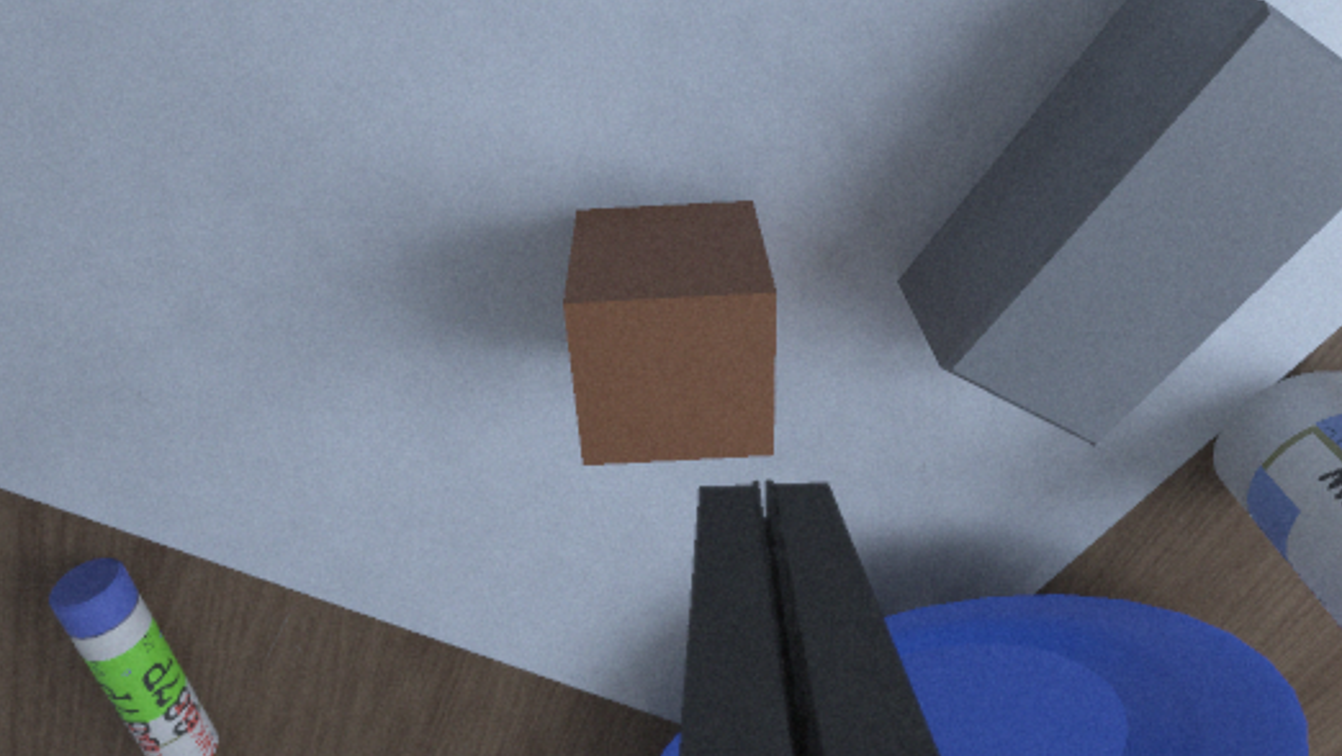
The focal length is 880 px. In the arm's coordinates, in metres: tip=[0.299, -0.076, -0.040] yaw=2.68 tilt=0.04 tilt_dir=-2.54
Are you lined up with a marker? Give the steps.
Marker: pixel (142, 680)
Where the gripper would land: (731, 330)
Gap right in the image ≈ -0.158 m
Gap up in the image ≈ -0.122 m
Image right, in the arm's axes = (cos(yaw), sin(yaw)) = (cos(2.68), sin(2.68)) = (-0.895, 0.445)
Image up, in the arm's axes = (-sin(yaw), cos(yaw)) = (-0.445, -0.895)
Move = gap right * image right + gap up * image up = -0.158 * (-0.895, 0.445) + (-0.122) * (-0.445, -0.895) = (0.196, 0.039) m
Goal = tip + move = (0.299, -0.076) + (0.196, 0.039) = (0.495, -0.037) m
Length of the move = sqrt(0.196^2 + 0.039^2) = 0.200 m
Lined up (within 0.02 m)? 0.200 >= 0.02, so no
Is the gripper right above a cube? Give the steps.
Cube: pixel (672, 333)
Where the gripper would land: (731, 330)
Gap right in the image ≈ -0.011 m
Gap up in the image ≈ 0.000 m
Image right, in the arm's axes = (cos(yaw), sin(yaw)) = (cos(2.68), sin(2.68)) = (-0.895, 0.445)
Image up, in the arm's axes = (-sin(yaw), cos(yaw)) = (-0.445, -0.895)
Move = gap right * image right + gap up * image up = -0.011 * (-0.895, 0.445) + 0.000 * (-0.445, -0.895) = (0.010, -0.005) m
Goal = tip + move = (0.299, -0.076) + (0.010, -0.005) = (0.309, -0.081) m
Length of the move = sqrt(0.010^2 + (-0.005)^2) = 0.011 m
Lined up (within 0.02 m)? 0.011 < 0.02, so yes
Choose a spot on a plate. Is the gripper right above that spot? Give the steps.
Plate: pixel (1086, 754)
Where the gripper would land: (731, 330)
Gap right in the image ≈ 0.118 m
Gap up in the image ≈ -0.195 m
Image right, in the arm's axes = (cos(yaw), sin(yaw)) = (cos(2.68), sin(2.68)) = (-0.895, 0.445)
Image up, in the arm's axes = (-sin(yaw), cos(yaw)) = (-0.445, -0.895)
Move = gap right * image right + gap up * image up = 0.118 * (-0.895, 0.445) + (-0.195) * (-0.445, -0.895) = (-0.019, 0.227) m
Goal = tip + move = (0.299, -0.076) + (-0.019, 0.227) = (0.280, 0.151) m
Length of the move = sqrt((-0.019)^2 + 0.227^2) = 0.228 m
Lined up (within 0.02 m)? 0.228 >= 0.02, so no
